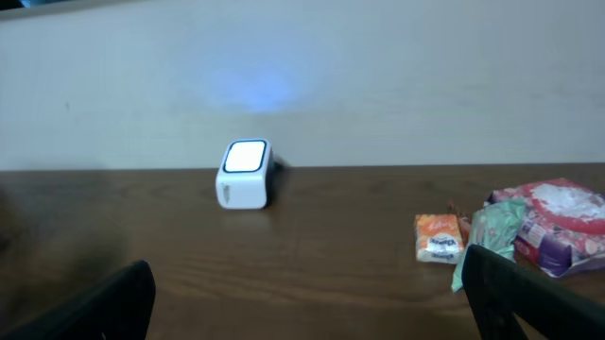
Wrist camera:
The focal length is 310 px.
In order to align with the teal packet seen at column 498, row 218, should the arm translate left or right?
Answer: Going by the photo, right.
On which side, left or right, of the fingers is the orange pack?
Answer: Right, judging by the image.
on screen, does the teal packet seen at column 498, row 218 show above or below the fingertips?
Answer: In the shot, the teal packet seen at column 498, row 218 is above the fingertips.
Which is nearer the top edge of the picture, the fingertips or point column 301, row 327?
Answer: The fingertips are nearer the top of the picture than point column 301, row 327.
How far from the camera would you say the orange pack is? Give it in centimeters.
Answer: It's roughly 37.5 cm from the lens.
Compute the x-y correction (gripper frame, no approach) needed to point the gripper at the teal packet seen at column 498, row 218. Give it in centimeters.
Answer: Move the gripper 23.2 cm to the right and 13.1 cm down.
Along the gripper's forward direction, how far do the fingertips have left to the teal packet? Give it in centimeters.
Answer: 23.1 cm more.
